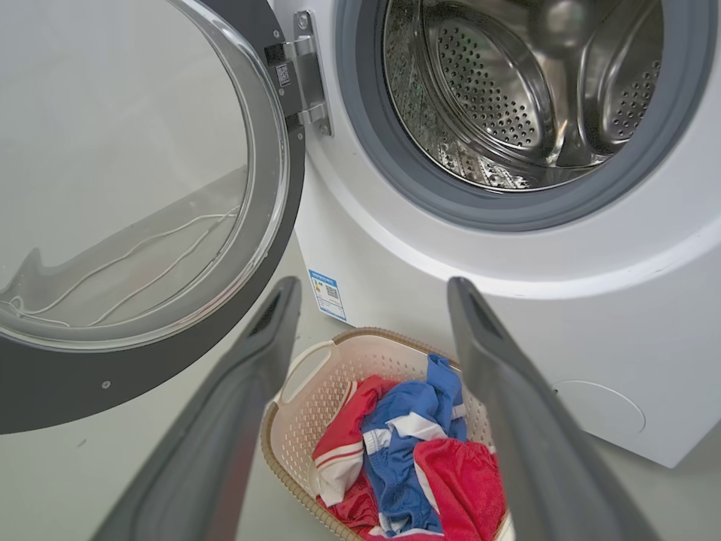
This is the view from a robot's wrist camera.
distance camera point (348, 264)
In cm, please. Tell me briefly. Estimated at 61.2 cm.
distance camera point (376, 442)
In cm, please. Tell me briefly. Estimated at 49.2 cm.
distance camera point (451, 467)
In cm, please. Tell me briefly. Estimated at 42.7 cm.
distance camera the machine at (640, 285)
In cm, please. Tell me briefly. Estimated at 34.9 cm.
